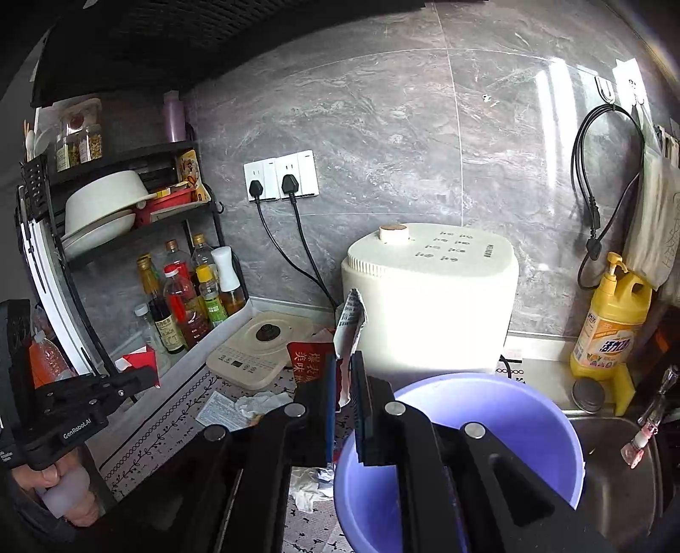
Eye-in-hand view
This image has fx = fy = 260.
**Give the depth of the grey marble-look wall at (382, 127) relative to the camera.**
~0.365 m

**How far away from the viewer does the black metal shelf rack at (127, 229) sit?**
~0.370 m

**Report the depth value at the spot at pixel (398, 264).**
~0.245 m

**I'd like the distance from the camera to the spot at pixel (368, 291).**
~0.259 m

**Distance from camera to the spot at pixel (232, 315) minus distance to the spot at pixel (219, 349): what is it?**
~0.091 m

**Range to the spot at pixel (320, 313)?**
~0.588 m

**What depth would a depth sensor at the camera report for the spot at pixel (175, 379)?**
~0.453 m

